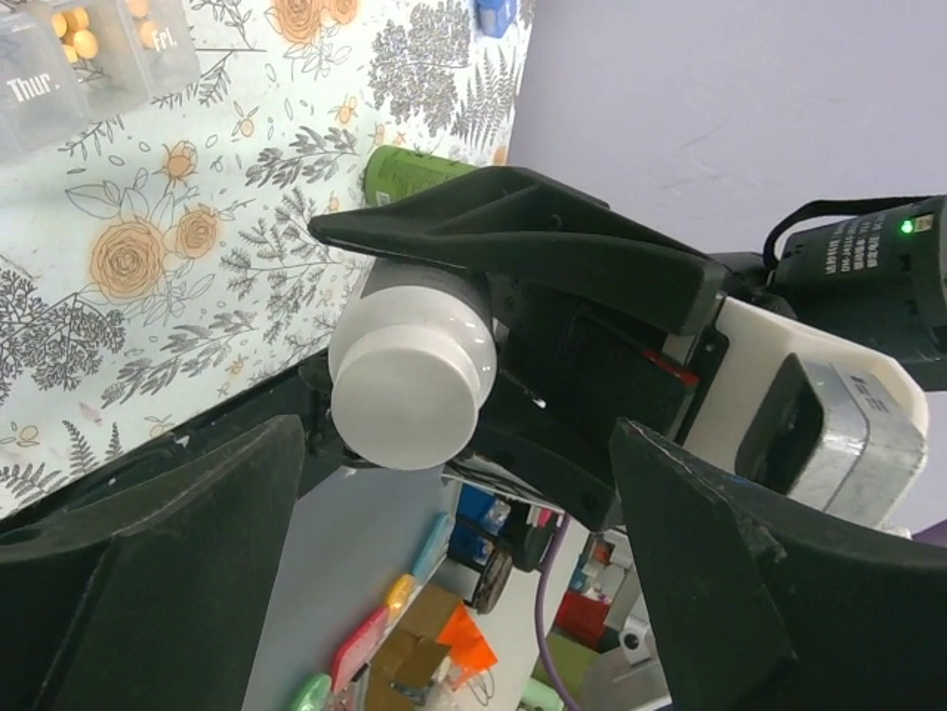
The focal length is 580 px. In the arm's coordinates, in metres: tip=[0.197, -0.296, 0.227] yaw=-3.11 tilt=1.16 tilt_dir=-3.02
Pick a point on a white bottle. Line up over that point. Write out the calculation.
White bottle: pixel (412, 348)
Where the gripper would land: (431, 422)
Gap right in the picture ≈ 0.006 m (measured parallel to the ground, though from here the point appears left of the landing spot)
Gap up in the picture ≈ 0.019 m
Picture right, in the arm's axes = (cos(yaw), sin(yaw)) = (cos(-3.11), sin(-3.11)) = (-1.000, -0.032)
Picture up, in the arm's axes = (-sin(yaw), cos(yaw)) = (0.032, -1.000)
Move = gap right × picture right + gap up × picture up = 0.006 × (-1.000, -0.032) + 0.019 × (0.032, -1.000) = (-0.005, -0.019) m
Goal = tip + move = (0.197, -0.296) + (-0.005, -0.019) = (0.192, -0.315) m
Distance to move = √((-0.005)² + (-0.019)²) = 0.01965 m
Already lined up (within 0.02 m)? 0.01965 < 0.02, so yes
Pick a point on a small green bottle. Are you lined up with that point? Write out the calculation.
Small green bottle: pixel (400, 174)
Where the gripper would land: (431, 422)
Gap right in the picture ≈ 0.255 m (measured parallel to the ground, though from here the point appears left of the landing spot)
Gap up in the picture ≈ -0.085 m (measured parallel to the ground, though from here the point appears above the landing spot)
Picture right, in the arm's axes = (cos(yaw), sin(yaw)) = (cos(-3.11), sin(-3.11)) = (-1.000, -0.032)
Picture up, in the arm's axes = (-sin(yaw), cos(yaw)) = (0.032, -1.000)
Move = gap right × picture right + gap up × picture up = 0.255 × (-1.000, -0.032) + (-0.085) × (0.032, -1.000) = (-0.258, 0.077) m
Goal = tip + move = (0.197, -0.296) + (-0.258, 0.077) = (-0.061, -0.219) m
Distance to move = √((-0.258)² + 0.077²) = 0.269 m
Lined up (within 0.02 m)? 0.269 ≥ 0.02, so no
